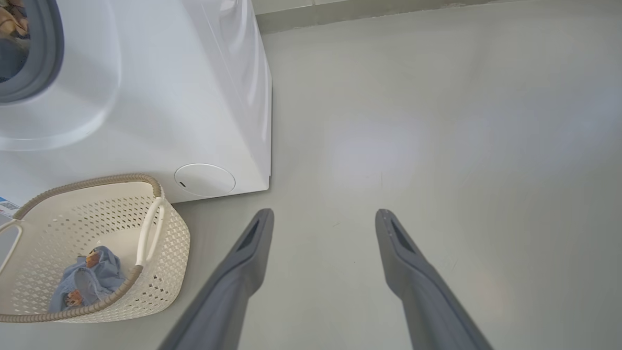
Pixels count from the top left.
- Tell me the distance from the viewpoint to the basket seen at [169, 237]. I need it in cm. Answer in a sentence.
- Relative to the camera, the basket seen at [169, 237] sits at a depth of 40.1 centimeters.
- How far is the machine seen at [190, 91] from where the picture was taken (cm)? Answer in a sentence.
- Along the camera's viewing axis, the machine seen at [190, 91] is 32.3 centimeters out.
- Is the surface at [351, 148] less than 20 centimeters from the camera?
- no
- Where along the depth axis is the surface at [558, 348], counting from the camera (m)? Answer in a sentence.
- The surface at [558, 348] is at a depth of 0.323 meters.
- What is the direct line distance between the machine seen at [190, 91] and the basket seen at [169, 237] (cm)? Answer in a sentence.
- The 3D distance between the machine seen at [190, 91] and the basket seen at [169, 237] comes to 22.7 centimeters.
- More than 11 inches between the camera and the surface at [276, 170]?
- yes
